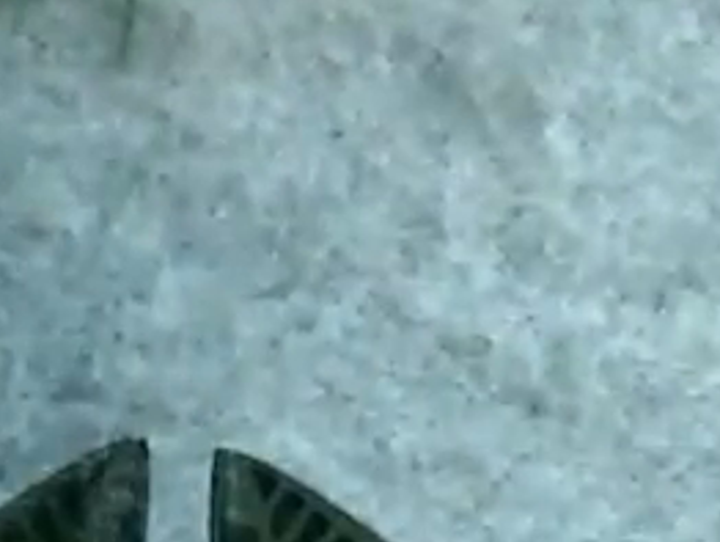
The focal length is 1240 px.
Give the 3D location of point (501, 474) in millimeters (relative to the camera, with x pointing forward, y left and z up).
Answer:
(132, -15, -21)

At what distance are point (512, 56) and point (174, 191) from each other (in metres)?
0.040

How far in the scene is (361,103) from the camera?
13.2 cm

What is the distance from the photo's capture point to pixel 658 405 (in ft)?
0.447

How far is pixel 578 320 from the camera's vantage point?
135 millimetres

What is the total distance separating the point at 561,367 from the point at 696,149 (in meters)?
0.029

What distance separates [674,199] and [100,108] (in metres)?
0.063

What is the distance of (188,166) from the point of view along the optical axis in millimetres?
128

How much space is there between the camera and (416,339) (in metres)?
0.132

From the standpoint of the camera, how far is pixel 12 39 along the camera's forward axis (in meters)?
0.127

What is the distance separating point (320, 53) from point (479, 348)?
3.6 centimetres

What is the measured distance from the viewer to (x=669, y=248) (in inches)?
5.43

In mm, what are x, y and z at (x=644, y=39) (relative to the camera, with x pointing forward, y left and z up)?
(139, -31, 25)

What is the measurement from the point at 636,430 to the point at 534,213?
26 millimetres

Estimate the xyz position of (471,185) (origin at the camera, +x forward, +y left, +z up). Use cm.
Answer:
(13.4, -1.2, 0.9)

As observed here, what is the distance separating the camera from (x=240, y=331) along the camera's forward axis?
12.8cm

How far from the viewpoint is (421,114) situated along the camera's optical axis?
0.134 m

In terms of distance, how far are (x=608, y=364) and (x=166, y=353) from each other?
0.047 m
